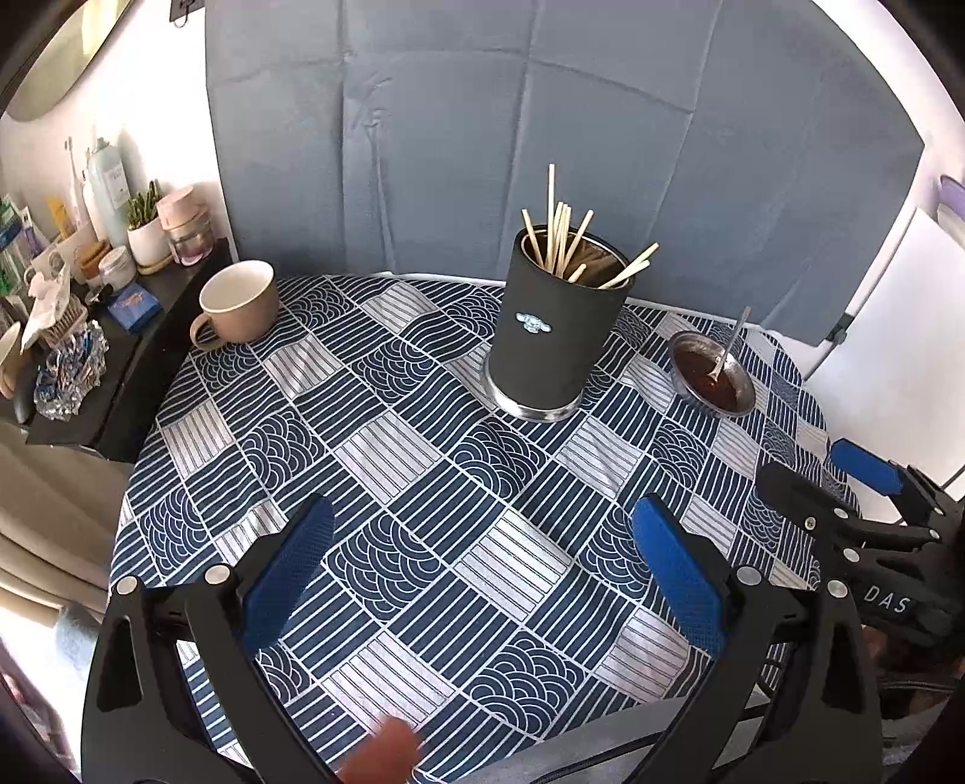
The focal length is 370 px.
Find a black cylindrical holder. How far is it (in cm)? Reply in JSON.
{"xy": [552, 335], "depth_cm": 29.9}
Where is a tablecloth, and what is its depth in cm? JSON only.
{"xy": [423, 483], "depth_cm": 31.7}
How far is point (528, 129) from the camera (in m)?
0.335
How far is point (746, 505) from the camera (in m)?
0.341
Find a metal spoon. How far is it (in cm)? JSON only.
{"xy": [727, 350], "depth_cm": 44.7}
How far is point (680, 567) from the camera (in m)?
0.080
